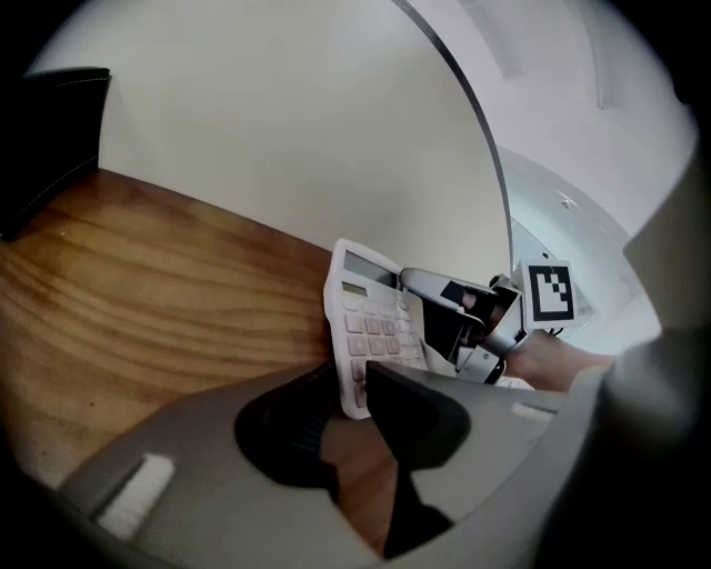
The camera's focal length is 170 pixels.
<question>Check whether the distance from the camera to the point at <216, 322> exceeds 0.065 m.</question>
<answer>yes</answer>
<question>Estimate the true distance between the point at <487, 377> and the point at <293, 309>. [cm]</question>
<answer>20.3 cm</answer>
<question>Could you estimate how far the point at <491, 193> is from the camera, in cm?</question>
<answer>21.5 cm</answer>
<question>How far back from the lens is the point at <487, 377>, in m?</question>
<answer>0.133 m</answer>
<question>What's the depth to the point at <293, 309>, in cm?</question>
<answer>13.2 cm</answer>
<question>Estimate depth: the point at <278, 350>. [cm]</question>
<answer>10.3 cm</answer>
